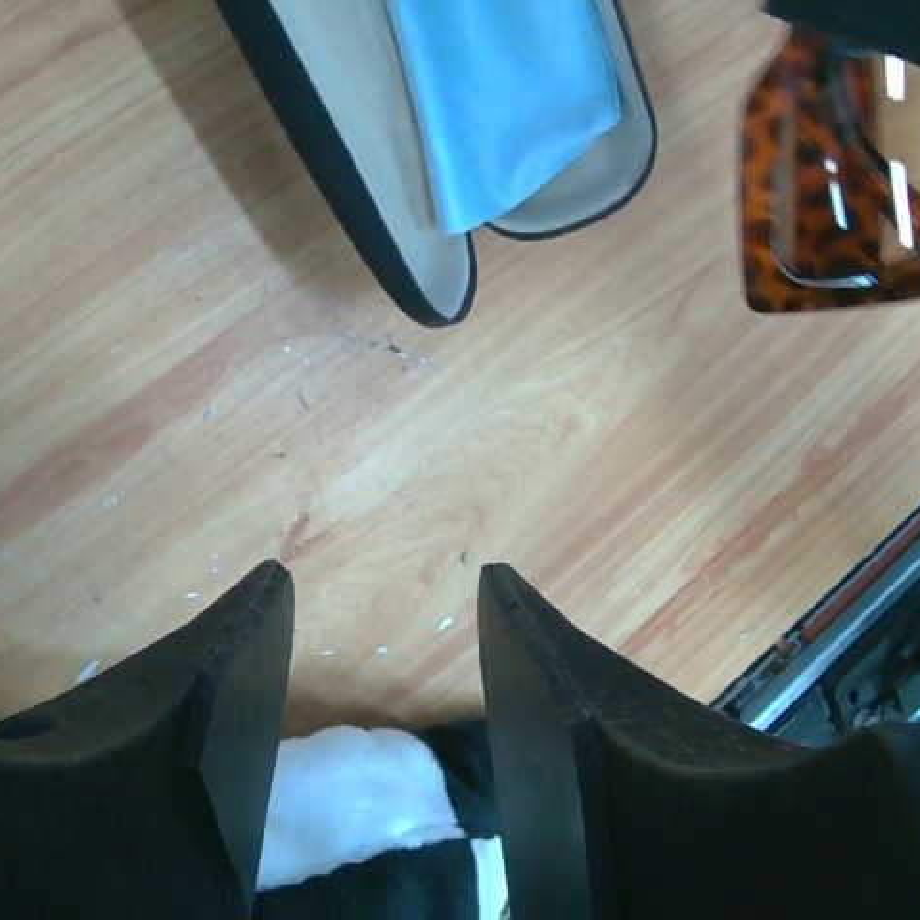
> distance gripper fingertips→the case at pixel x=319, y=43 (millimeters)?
129
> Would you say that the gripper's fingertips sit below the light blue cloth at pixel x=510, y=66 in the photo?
yes
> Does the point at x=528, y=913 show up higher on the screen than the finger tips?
no
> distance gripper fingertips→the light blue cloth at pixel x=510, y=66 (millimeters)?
158
